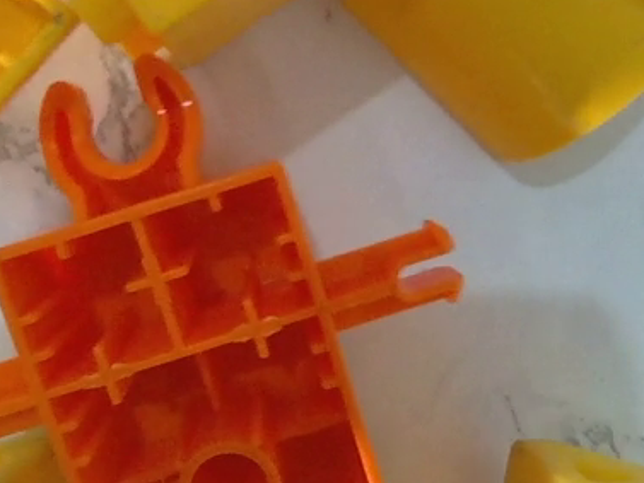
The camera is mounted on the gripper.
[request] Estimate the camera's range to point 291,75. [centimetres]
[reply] about 8.7 cm
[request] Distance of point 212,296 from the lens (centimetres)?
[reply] about 7.8 cm
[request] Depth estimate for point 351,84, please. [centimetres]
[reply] about 8.8 cm
